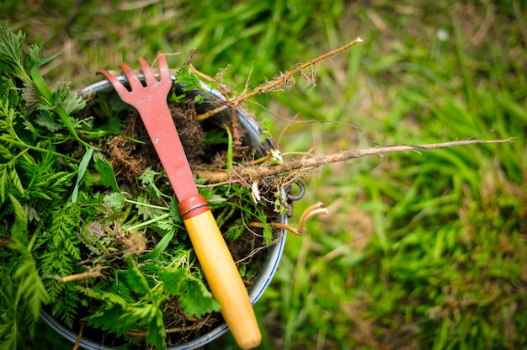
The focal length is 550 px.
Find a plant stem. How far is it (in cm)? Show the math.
Location: (331, 160)
Endpoints: (197, 175), (510, 137)
Size in pixels = sqrt((510 - 197)^2 + (175 - 137)^2) = 315 px
Actual size ≈ 30.3 cm
Depth = focal length * actual size / size in pixels = 550 * 30.3 / 315 = 52.9 cm
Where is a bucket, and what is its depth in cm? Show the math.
Location: (273, 251)
Endpoints: (169, 347), (222, 95)
Size in pixels = sqrt((222 - 169)^2 + (347 - 95)^2) = 258 px
Actual size ≈ 25.2 cm
Depth = focal length * actual size / size in pixels = 550 * 25.2 / 258 = 53.7 cm
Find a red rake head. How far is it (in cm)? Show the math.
Location: (140, 90)
Endpoints: (113, 86), (172, 82)
Size in pixels = sqrt((172 - 113)^2 + (86 - 82)^2) = 59 px
Actual size ≈ 5.7 cm
Depth = focal length * actual size / size in pixels = 550 * 5.7 / 59 = 53.1 cm
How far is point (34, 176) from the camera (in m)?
0.485
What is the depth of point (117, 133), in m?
0.553
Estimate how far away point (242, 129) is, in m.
0.567
